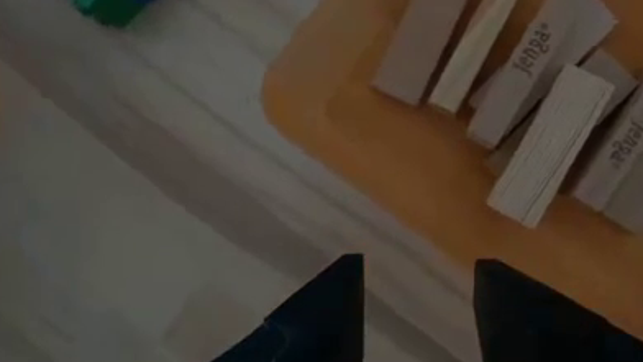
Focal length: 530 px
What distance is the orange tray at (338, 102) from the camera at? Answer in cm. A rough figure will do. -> It's 27 cm away.
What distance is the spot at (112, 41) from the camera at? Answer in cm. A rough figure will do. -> It's 30 cm away.
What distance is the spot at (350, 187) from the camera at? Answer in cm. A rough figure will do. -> It's 27 cm away.
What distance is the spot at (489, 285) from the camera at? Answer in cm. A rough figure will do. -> It's 9 cm away.
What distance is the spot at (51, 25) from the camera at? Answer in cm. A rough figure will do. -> It's 31 cm away.
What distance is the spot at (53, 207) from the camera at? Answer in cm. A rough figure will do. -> It's 30 cm away.
